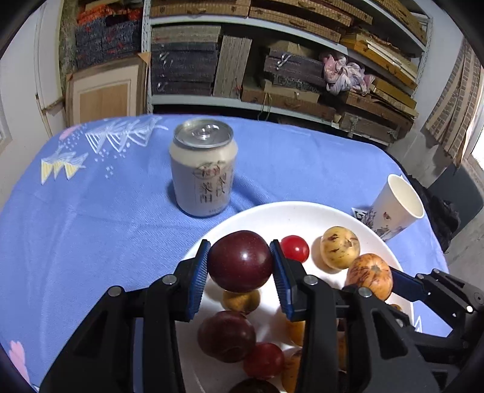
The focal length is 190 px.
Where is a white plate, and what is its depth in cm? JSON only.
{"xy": [272, 216], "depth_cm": 17.5}
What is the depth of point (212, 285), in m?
0.143
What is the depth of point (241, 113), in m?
1.079
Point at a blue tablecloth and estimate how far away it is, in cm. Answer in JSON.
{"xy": [90, 211], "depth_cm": 17.6}
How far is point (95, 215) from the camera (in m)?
0.174
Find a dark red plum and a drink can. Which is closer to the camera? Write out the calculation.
Dark red plum: pixel (240, 261), depth ≈ 9.5 cm
Drink can: pixel (201, 168), depth ≈ 15.0 cm
Depths: 9.5 < 15.0
Closer to the camera: dark red plum
